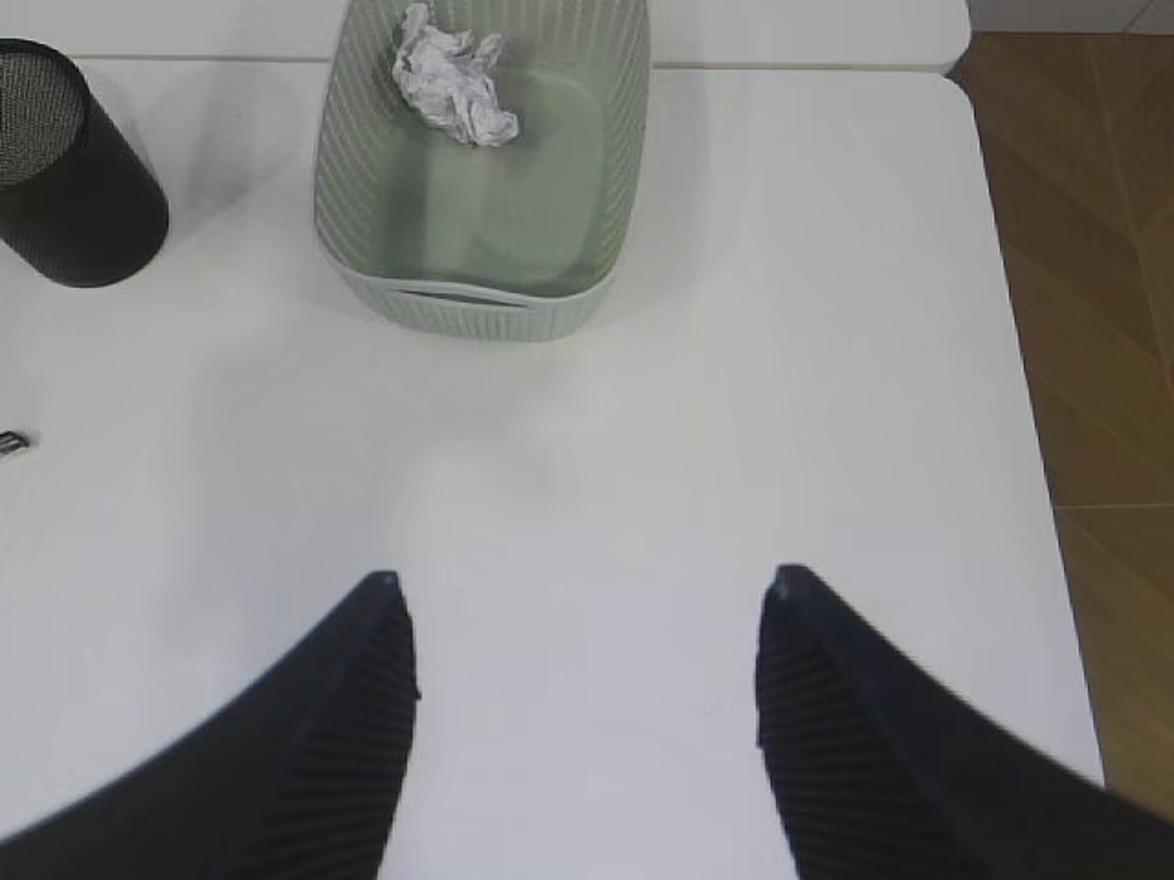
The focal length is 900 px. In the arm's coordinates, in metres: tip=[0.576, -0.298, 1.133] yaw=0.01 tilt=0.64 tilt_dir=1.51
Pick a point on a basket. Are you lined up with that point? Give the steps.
Basket: at (459, 239)
Where the gripper would land if it went straight down: (532, 597)
Gap right in the image ≈ -0.043 m
Gap up in the image ≈ 0.202 m
Image right, in the arm's axes = (cos(yaw), sin(yaw)) = (cos(0.01), sin(0.01)) = (1.000, 0.010)
Image up, in the arm's axes = (-sin(yaw), cos(yaw)) = (-0.010, 1.000)
Move = gap right × image right + gap up × image up = -0.043 × (1.000, 0.010) + 0.202 × (-0.010, 1.000) = (-0.045, 0.202) m
Target = tip + move = (0.576, -0.298) + (-0.045, 0.202) = (0.531, -0.096) m
Distance to move = √((-0.045)² + 0.202²) = 0.207 m
Lined up (within 0.02 m)? 0.207 ≥ 0.02, so no
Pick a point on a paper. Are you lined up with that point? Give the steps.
Paper: at (443, 72)
Where the gripper would land if it went straight down: (532, 597)
Gap right in the image ≈ -0.050 m
Gap up in the image ≈ 0.279 m
Image right, in the arm's axes = (cos(yaw), sin(yaw)) = (cos(0.01), sin(0.01)) = (1.000, 0.010)
Image up, in the arm's axes = (-sin(yaw), cos(yaw)) = (-0.010, 1.000)
Move = gap right × image right + gap up × image up = -0.050 × (1.000, 0.010) + 0.279 × (-0.010, 1.000) = (-0.053, 0.279) m
Target = tip + move = (0.576, -0.298) + (-0.053, 0.279) = (0.523, -0.019) m
Distance to move = √((-0.053)² + 0.279²) = 0.284 m
Lined up (within 0.02 m)? 0.284 ≥ 0.02, so no
